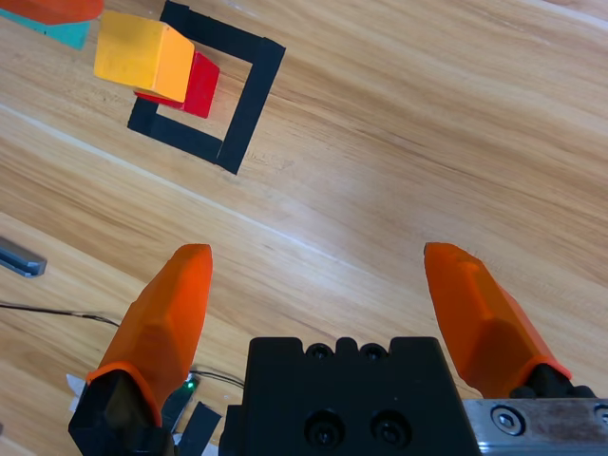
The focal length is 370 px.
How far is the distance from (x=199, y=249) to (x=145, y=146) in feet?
0.698

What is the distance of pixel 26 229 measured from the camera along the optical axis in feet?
1.102

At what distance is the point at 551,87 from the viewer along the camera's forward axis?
251 mm

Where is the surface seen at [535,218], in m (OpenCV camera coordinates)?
(0.167, -0.013, 0.266)

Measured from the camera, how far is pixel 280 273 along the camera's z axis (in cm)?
30.3

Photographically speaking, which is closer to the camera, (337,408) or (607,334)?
(337,408)

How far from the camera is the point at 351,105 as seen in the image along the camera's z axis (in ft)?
0.901

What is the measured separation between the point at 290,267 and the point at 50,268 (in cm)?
22.4

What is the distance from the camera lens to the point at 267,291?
12.11 inches

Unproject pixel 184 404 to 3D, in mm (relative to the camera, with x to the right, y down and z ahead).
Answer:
(-104, 147, 323)

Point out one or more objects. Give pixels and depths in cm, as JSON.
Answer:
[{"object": "yellow cube", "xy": [143, 53], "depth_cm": 21.2}]

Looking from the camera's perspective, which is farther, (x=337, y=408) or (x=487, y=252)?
(x=487, y=252)

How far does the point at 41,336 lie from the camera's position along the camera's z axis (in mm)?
351

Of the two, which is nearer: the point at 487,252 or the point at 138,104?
the point at 487,252

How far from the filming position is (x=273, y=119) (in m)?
0.285

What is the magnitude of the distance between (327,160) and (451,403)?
23.3cm

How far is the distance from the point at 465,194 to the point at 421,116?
6.5 cm

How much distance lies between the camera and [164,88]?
0.225m
